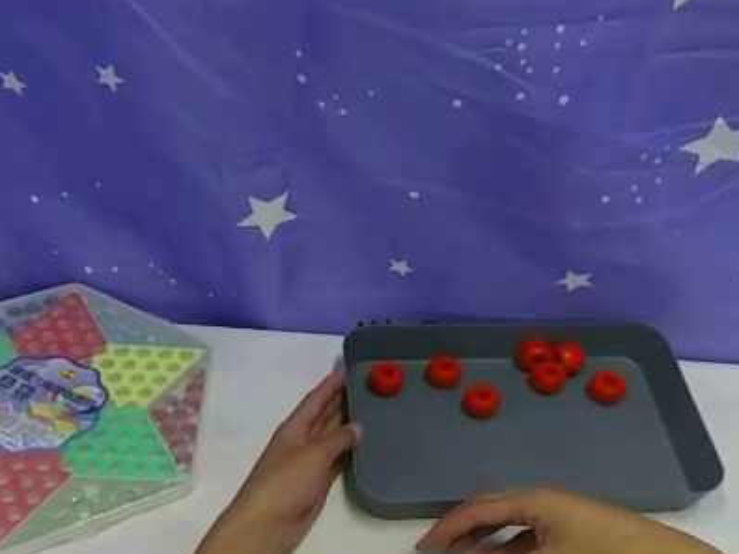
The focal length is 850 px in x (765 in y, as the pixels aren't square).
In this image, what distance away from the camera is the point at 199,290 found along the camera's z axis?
29.43 inches

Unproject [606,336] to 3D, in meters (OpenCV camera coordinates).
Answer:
(0.195, 0.055, 0.717)

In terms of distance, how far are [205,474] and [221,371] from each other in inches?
4.31

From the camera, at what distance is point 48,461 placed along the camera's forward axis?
60.5 cm

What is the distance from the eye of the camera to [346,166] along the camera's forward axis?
0.63 meters

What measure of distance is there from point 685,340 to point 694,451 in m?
0.14

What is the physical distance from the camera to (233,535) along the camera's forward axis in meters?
0.50

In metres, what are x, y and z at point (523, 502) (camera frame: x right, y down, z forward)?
(0.094, 0.152, 0.508)

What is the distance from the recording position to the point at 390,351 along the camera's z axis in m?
0.70

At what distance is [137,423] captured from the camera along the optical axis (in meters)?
0.64

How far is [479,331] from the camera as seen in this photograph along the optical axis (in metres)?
0.72

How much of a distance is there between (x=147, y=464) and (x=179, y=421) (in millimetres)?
46

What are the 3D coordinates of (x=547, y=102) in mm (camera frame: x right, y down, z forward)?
(108, -116, 558)

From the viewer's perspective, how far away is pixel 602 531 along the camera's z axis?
0.47 meters

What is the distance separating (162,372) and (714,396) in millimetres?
468

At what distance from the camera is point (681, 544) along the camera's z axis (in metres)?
0.46
